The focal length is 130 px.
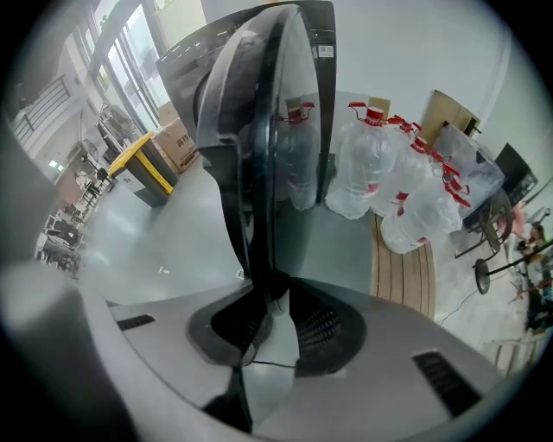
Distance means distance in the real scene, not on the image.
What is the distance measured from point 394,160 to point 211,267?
3.394 ft

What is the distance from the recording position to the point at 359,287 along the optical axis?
0.52m

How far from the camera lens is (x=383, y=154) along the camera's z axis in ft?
1.24

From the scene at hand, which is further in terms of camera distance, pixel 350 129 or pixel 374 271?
pixel 374 271

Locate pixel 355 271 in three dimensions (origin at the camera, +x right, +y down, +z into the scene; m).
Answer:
(0.376, 0.269, 0.557)

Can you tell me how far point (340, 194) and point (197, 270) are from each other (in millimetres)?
882

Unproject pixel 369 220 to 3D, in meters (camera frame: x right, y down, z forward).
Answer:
(0.535, 0.025, 0.680)

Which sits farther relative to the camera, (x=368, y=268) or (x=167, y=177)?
(x=167, y=177)

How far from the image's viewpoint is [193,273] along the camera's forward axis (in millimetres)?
644

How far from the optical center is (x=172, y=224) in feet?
2.79

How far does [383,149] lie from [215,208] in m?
1.00

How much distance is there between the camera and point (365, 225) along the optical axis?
66.7 centimetres

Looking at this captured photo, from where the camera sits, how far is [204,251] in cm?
71.3

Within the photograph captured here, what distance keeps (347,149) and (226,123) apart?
20.72 inches

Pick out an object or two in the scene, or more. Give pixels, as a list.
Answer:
- round glass door (258, 173)

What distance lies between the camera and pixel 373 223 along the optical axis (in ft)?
2.47

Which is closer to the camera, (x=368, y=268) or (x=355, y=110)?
(x=355, y=110)

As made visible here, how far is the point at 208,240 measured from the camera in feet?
2.47
